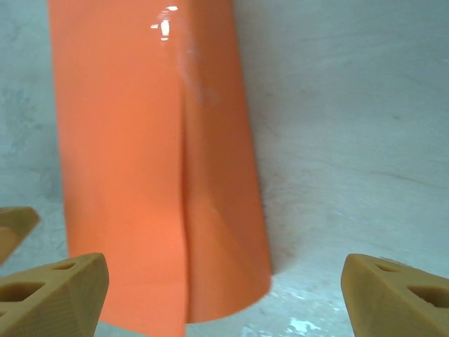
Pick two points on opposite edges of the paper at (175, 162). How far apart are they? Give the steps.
Actual span ≈ 15.6 cm
Edges: (62, 173), (254, 156)
Apparent span = √((254 - 62)² + (173 - 156)²) = 193 px
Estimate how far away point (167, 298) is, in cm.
15.2
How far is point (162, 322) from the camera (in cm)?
15.3
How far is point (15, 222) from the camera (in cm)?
24.8
